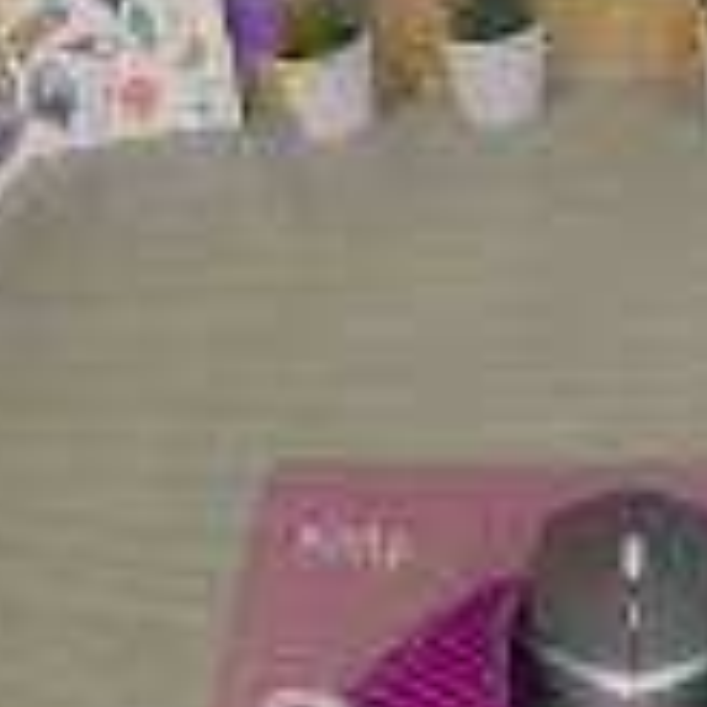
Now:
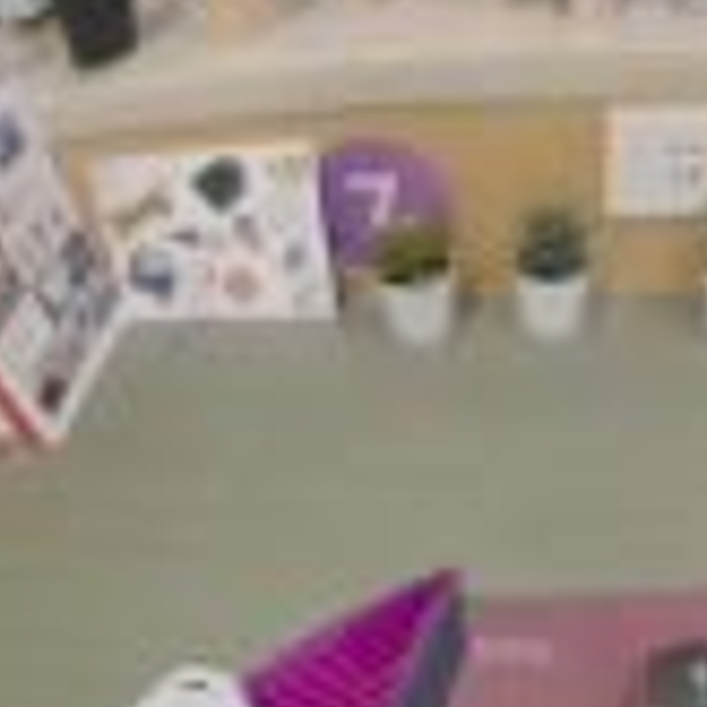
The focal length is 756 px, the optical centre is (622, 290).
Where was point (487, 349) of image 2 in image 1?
[416, 146]
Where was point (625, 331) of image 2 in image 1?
[595, 120]
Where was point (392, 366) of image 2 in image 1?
[290, 169]
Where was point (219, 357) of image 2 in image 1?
[108, 180]
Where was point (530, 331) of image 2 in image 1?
[471, 121]
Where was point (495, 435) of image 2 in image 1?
[397, 243]
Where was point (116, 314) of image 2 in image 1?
[17, 150]
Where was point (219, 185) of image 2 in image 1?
out of view
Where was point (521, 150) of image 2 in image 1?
out of view
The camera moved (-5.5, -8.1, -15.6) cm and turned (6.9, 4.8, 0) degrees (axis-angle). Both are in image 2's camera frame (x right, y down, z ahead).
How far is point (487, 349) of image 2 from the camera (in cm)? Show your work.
Match in image 1: (416, 146)
Lens distortion: too large to triangulate
Depth: about 58.0 cm
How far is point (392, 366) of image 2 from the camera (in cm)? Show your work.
Match in image 1: (290, 169)
Lens distortion: too large to triangulate
Depth: about 55.9 cm
